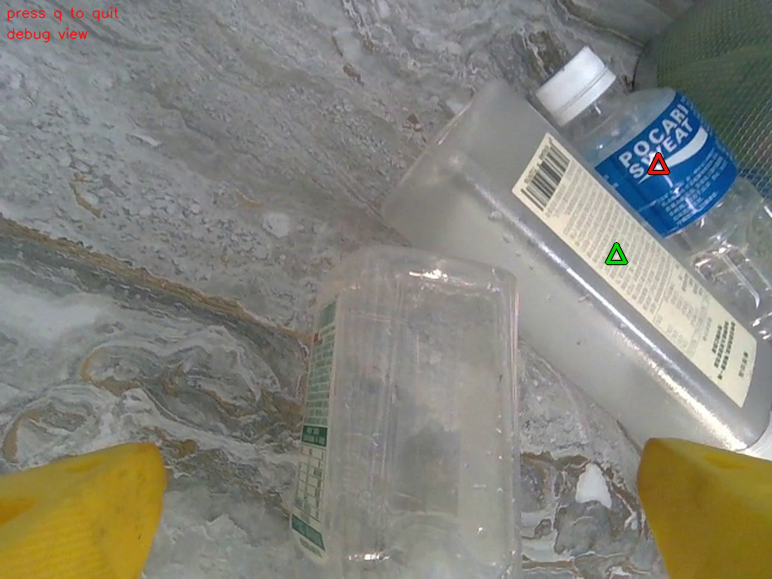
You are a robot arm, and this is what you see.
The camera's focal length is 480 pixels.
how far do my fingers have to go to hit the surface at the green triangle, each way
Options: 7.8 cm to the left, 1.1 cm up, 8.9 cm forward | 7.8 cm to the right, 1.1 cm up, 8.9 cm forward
7.8 cm to the right, 1.1 cm up, 8.9 cm forward
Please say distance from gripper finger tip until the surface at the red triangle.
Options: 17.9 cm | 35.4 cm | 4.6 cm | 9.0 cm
17.9 cm
